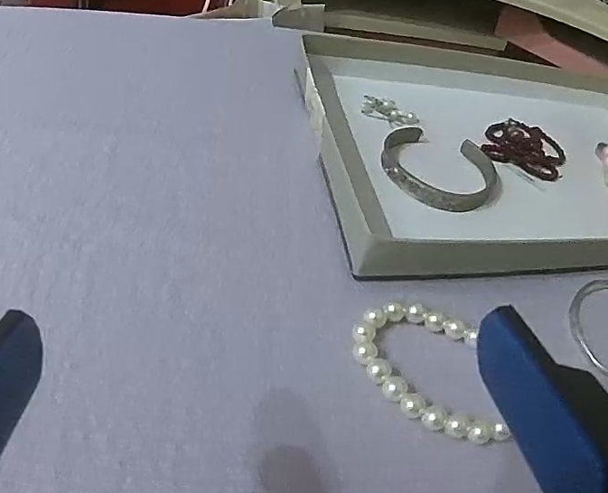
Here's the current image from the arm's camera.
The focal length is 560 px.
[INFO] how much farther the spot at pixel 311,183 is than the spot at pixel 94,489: 12.8 centimeters
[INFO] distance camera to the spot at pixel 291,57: 38.3 centimeters
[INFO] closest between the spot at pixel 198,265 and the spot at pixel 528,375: the spot at pixel 528,375
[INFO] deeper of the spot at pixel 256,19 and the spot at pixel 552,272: the spot at pixel 256,19
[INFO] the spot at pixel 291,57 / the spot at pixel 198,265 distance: 21.1 centimeters
